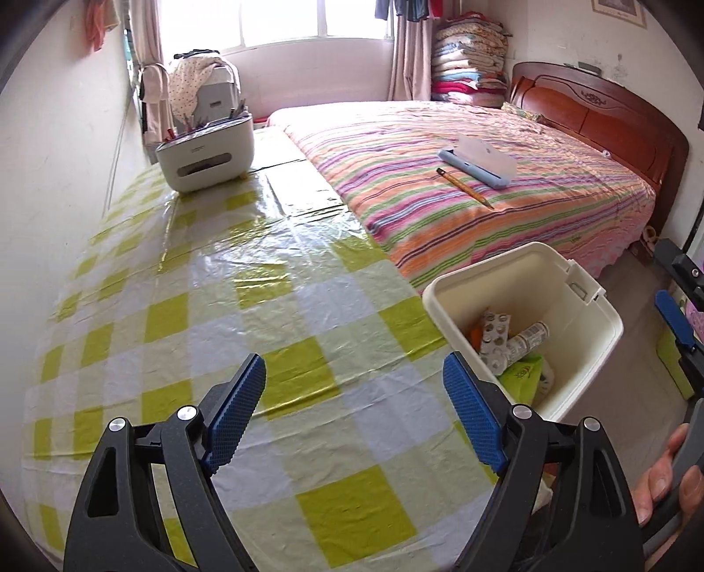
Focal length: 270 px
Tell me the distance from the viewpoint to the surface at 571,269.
about 26.2 centimeters
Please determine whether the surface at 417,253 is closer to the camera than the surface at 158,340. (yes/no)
no
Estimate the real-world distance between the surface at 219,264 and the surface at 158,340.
about 11.6 centimeters
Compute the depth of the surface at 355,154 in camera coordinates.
about 53.1 centimeters
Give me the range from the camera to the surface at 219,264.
about 28.9 centimeters
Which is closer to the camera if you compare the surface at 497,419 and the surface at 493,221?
the surface at 497,419
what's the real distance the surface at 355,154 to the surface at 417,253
about 33.0 centimeters
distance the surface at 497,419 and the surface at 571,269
about 31.0 centimeters
